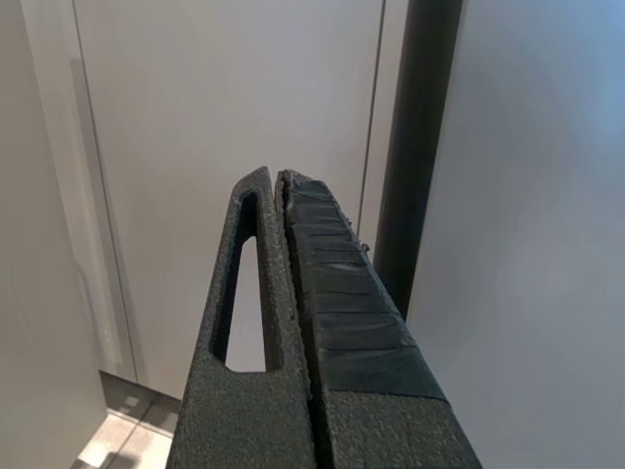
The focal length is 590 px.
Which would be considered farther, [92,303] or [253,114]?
[92,303]

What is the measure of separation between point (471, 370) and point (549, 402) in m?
0.07

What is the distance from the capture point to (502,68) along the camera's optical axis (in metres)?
0.40

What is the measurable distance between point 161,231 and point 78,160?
0.13m

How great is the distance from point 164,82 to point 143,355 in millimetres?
441

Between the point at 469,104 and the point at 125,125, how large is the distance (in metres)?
0.38

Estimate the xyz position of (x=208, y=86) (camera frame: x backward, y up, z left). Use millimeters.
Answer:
(-574, 149, 106)

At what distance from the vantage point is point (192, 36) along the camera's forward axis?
0.55 meters

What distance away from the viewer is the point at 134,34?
1.855ft

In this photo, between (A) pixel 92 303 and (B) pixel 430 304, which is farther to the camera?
(A) pixel 92 303

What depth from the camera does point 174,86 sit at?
0.58m

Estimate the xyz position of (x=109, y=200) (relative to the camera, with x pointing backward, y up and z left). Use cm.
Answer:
(-70.2, 4.2, 25.5)

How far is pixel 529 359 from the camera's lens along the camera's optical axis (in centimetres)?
52.1

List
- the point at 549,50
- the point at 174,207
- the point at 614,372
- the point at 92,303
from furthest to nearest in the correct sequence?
1. the point at 92,303
2. the point at 174,207
3. the point at 614,372
4. the point at 549,50

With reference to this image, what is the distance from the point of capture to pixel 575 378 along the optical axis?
0.52m

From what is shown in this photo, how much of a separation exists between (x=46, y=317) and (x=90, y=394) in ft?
0.62

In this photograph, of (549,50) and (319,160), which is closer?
(549,50)

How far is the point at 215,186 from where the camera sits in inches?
25.15

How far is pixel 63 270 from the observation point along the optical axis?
25.66 inches

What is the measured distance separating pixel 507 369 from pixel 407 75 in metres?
0.27

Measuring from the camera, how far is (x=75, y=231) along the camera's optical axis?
2.468 feet

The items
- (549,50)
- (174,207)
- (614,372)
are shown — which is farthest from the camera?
(174,207)

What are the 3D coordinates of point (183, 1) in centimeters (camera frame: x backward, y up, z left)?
(-53.3, 22.1, 12.3)
